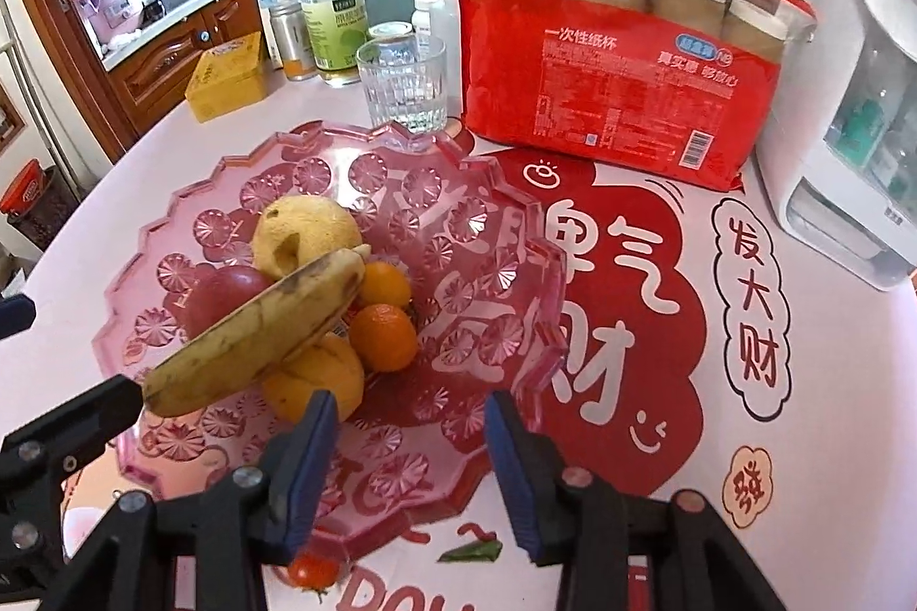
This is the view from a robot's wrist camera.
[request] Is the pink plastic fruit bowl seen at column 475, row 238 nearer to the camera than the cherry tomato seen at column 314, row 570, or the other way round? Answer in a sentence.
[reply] Looking at the cherry tomato seen at column 314, row 570 and the pink plastic fruit bowl seen at column 475, row 238, the camera sits closer to the cherry tomato.
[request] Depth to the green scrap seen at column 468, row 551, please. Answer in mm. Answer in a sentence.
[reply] The camera is separated from the green scrap seen at column 468, row 551 by 182 millimetres.
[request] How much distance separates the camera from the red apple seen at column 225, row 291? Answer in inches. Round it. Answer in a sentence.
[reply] Looking through the camera, the red apple seen at column 225, row 291 is about 8 inches away.
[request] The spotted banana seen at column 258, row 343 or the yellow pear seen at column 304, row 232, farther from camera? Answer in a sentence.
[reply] For the spotted banana seen at column 258, row 343 versus the yellow pear seen at column 304, row 232, the deeper object is the yellow pear.
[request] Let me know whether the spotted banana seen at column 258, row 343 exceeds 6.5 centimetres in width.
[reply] nope
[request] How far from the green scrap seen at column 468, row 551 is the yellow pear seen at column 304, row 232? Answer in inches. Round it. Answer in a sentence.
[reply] The green scrap seen at column 468, row 551 lies at a distance from the yellow pear seen at column 304, row 232 of about 8 inches.
